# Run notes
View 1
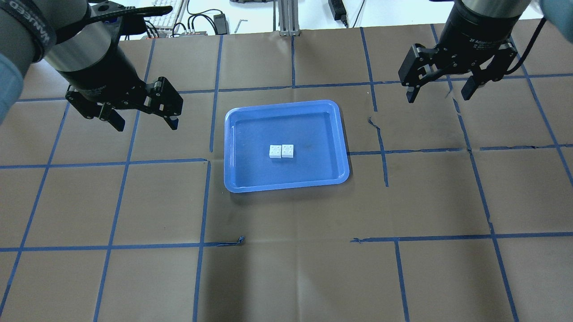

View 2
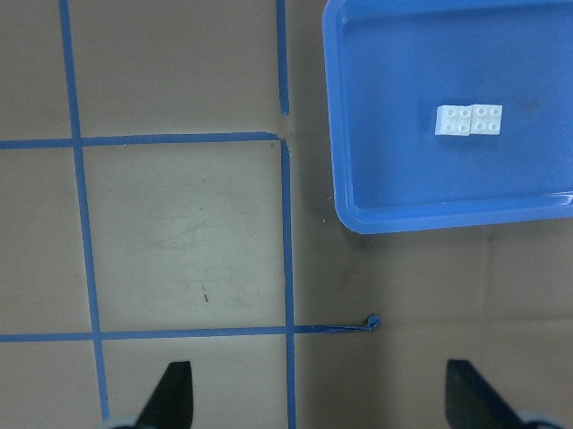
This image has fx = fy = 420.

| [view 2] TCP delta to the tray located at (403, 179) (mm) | right by 120, up by 62, forward by 340 |
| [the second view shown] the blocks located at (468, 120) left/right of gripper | right |
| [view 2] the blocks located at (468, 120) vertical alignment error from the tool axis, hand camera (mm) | up by 129 |
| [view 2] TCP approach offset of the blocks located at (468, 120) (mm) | 319 |
